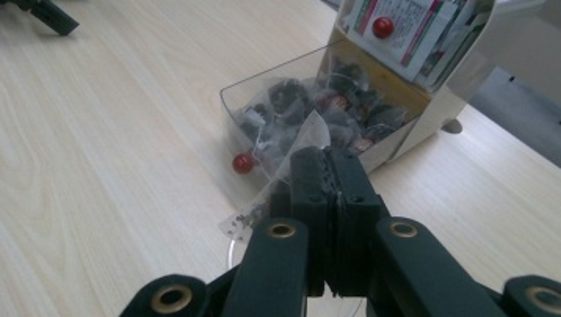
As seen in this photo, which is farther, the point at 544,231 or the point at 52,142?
the point at 544,231

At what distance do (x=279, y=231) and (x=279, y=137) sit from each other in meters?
0.231

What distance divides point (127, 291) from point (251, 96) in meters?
0.186

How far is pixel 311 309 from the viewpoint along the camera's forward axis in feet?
0.822

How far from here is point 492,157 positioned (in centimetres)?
42.8

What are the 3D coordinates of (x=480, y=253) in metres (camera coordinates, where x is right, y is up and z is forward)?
(0.191, -0.091, 0.321)

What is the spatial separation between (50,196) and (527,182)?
50.2 cm

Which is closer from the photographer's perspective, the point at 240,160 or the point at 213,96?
the point at 240,160

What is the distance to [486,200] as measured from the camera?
1.222 ft

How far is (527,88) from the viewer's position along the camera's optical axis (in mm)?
2138

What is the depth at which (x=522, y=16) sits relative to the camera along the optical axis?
292mm

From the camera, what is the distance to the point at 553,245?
1.146 feet

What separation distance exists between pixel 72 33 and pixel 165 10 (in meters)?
0.134

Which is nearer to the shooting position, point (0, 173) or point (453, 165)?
point (0, 173)

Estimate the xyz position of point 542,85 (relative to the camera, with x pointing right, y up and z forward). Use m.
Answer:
(1.127, 0.313, 1.414)

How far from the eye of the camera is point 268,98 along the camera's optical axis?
0.333m

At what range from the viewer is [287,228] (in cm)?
7.4
